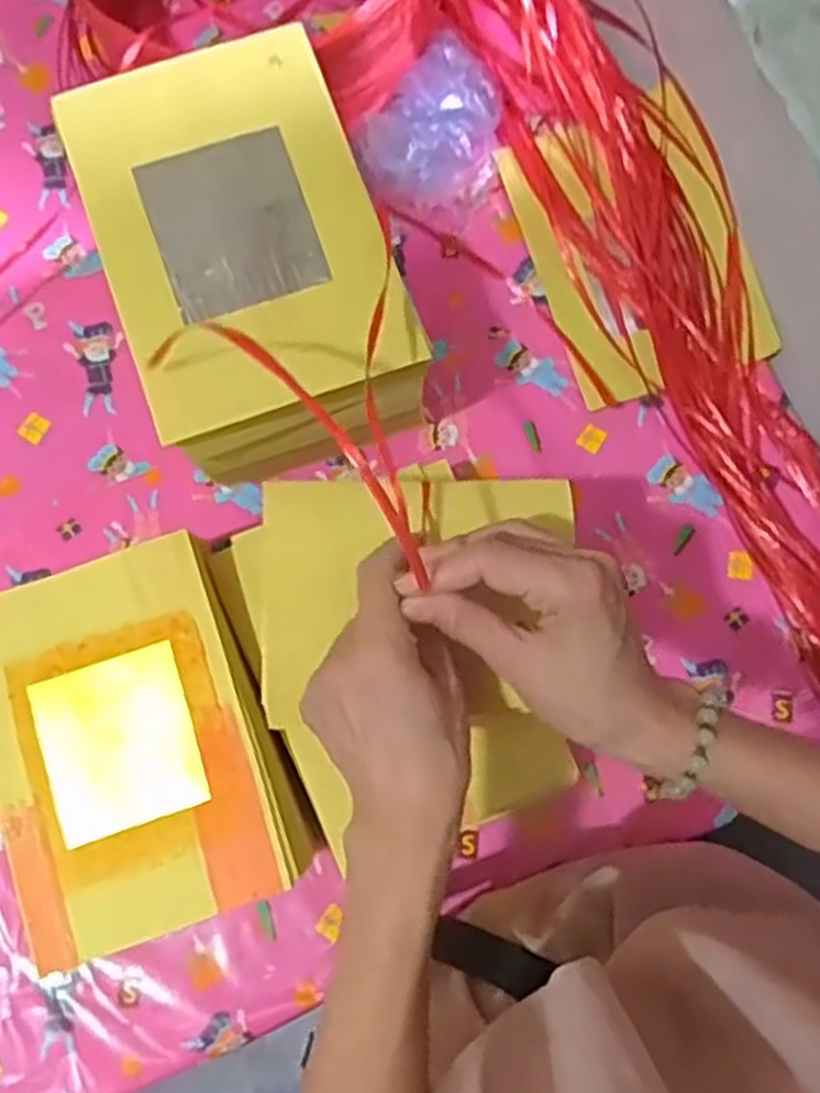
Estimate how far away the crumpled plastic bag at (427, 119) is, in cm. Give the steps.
Edges: (485, 67), (374, 194)
Physical size ≈ 13.2 cm
Size in pixels = √((485 - 374)² + (194 - 67)²) = 169 px
Focal length ≈ 870 px
Distance from the camera = focal length · physical size / size in pixels = 870 · 13.2 / 169 = 68.0 cm
